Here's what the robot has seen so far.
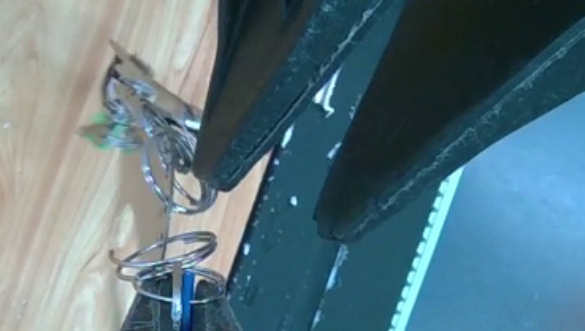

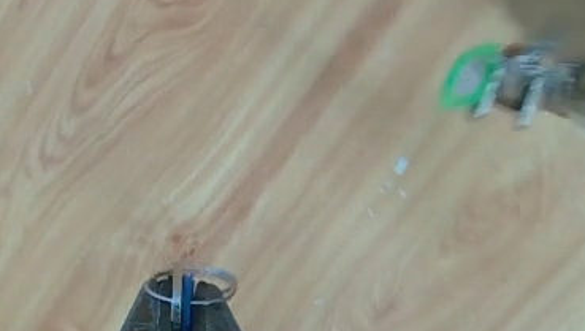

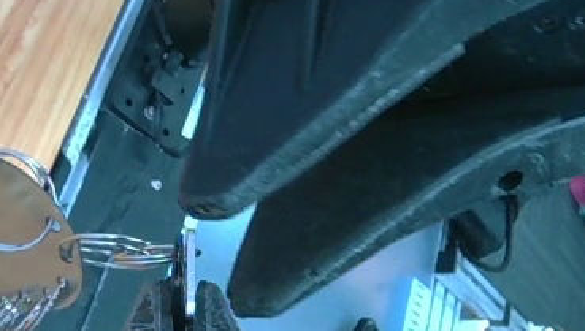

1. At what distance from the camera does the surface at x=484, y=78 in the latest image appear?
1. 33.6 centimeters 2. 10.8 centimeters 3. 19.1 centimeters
3.
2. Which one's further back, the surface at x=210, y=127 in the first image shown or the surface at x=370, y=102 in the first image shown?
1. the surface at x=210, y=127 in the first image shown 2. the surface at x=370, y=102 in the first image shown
2.
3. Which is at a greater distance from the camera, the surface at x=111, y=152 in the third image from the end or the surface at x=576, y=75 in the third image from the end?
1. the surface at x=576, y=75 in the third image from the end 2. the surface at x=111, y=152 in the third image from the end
2.
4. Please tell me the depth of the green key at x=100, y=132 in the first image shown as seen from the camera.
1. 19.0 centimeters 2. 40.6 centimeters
2.
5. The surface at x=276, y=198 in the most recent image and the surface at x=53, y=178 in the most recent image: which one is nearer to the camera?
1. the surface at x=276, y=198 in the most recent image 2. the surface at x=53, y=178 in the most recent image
1.
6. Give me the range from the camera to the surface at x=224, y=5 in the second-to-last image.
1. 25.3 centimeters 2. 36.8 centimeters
2.
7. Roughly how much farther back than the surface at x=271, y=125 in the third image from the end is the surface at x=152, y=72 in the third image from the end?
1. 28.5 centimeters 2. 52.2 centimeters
1.
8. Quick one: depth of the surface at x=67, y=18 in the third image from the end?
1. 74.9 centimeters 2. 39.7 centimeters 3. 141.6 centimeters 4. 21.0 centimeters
2.
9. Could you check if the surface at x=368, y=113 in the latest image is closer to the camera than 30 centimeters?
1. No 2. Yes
2.
